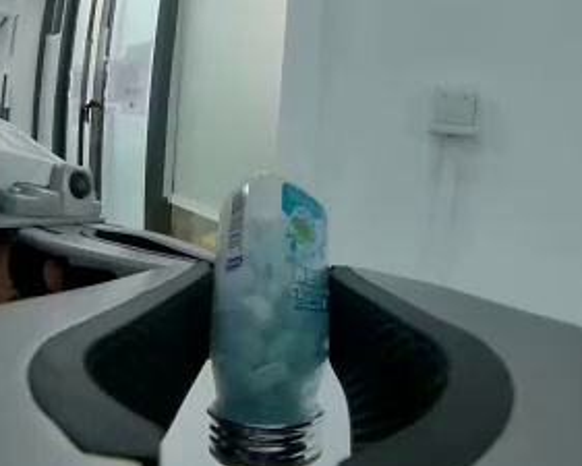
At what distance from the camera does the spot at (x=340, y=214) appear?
67.4 centimetres
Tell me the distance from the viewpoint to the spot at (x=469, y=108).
45.8 centimetres
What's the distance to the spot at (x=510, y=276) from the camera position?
52.9 centimetres
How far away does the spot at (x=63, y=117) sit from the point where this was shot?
222.6 centimetres
